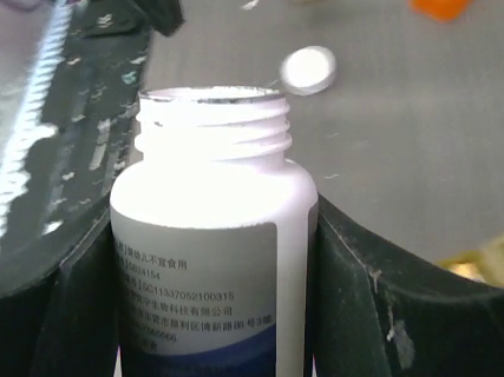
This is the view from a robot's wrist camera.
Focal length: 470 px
From the white cap at pixel x=308, y=68 to the white plastic bottle at pixel x=214, y=213 it is 31.1 centimeters.
